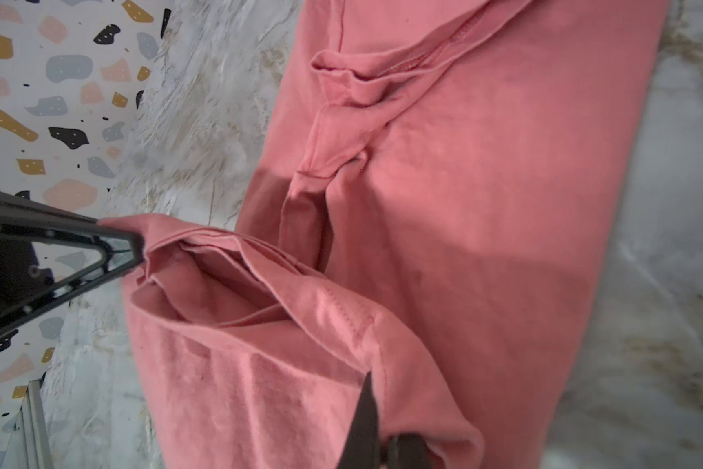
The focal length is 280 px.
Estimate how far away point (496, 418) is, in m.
0.10
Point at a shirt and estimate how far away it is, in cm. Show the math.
Location: (485, 197)
Endpoints: (124, 229), (609, 229)
Apparent size = 609 - 124 = 485 px
True size ≈ 22.6 cm
Depth = focal length * true size / apparent size = 280 * 22.6 / 485 = 13.0 cm
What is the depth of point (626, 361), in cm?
9.6
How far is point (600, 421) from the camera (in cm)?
9.7
